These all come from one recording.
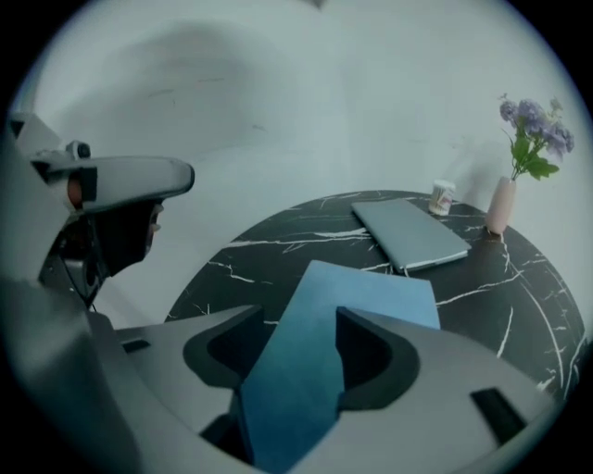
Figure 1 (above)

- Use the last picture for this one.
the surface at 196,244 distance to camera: 0.280 m
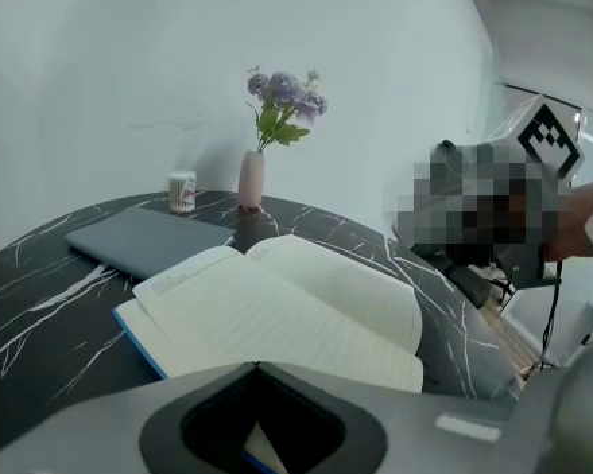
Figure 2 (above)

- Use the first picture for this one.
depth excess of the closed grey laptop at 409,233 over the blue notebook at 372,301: 0.063 m
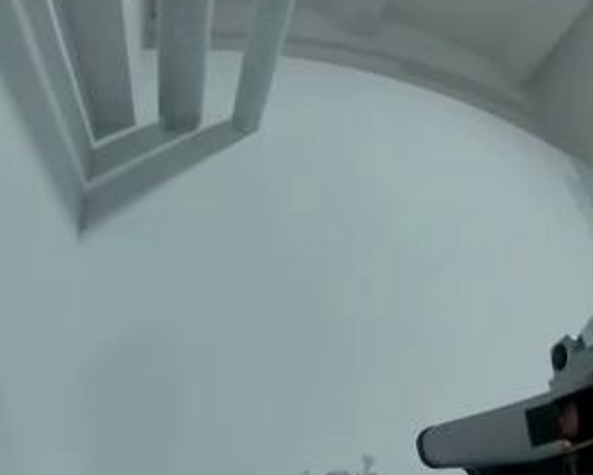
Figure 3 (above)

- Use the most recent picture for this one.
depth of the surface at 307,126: 1.252 m
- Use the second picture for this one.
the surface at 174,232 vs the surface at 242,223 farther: the surface at 242,223
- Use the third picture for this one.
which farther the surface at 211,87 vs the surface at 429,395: the surface at 211,87
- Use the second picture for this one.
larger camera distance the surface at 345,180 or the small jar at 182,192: the surface at 345,180
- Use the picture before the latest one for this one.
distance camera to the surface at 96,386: 0.071 m
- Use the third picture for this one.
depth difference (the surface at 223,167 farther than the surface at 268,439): 0.379 m
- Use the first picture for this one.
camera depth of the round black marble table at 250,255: 0.248 m
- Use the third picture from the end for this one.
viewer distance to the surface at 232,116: 0.238 m
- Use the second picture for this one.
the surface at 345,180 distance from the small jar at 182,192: 0.619 m
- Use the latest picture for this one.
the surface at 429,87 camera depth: 1.756 m
